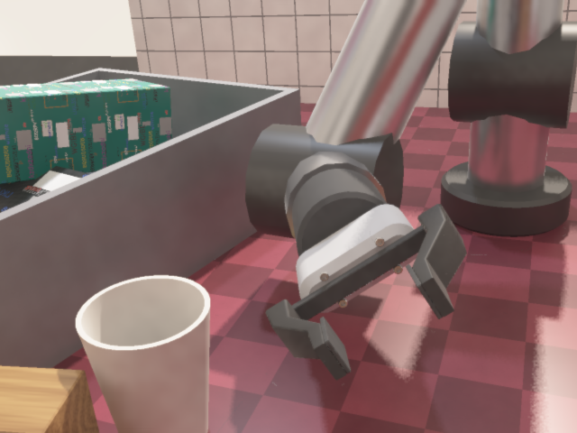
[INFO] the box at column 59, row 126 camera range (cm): 56.6
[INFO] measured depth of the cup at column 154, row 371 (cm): 33.6
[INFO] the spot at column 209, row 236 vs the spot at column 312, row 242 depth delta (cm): 19.5
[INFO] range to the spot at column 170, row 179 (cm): 52.5
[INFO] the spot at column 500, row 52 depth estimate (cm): 55.4
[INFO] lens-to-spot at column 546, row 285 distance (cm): 52.3
